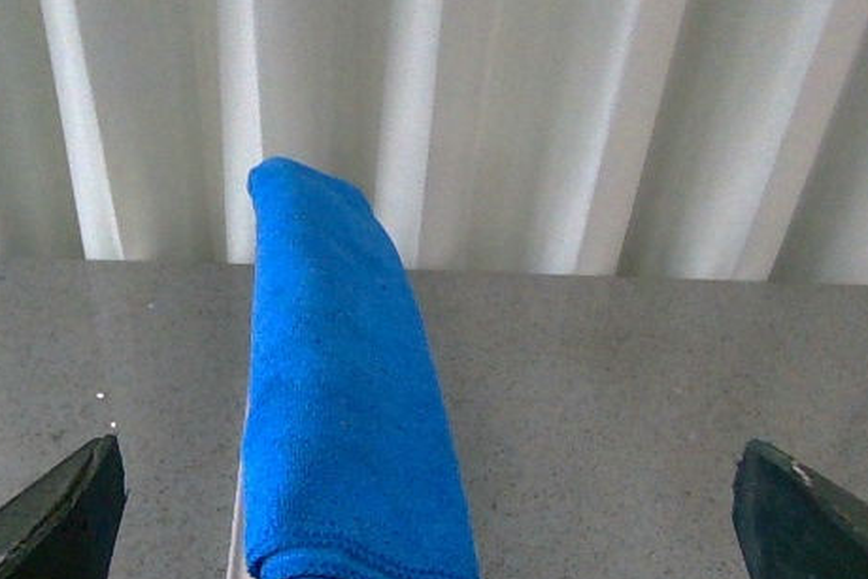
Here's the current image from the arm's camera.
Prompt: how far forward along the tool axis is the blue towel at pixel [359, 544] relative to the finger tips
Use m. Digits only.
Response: 0.123

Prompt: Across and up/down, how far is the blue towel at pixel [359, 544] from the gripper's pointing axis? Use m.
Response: 0.006 left, 0.147 down

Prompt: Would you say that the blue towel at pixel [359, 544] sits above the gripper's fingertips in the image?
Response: no

